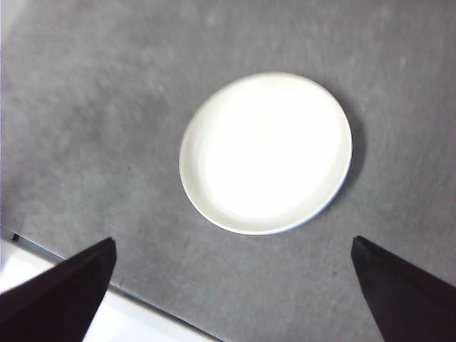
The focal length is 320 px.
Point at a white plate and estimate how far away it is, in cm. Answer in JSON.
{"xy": [265, 151], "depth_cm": 40.0}
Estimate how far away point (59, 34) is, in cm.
63.2
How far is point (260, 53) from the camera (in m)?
0.451
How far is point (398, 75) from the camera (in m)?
0.372
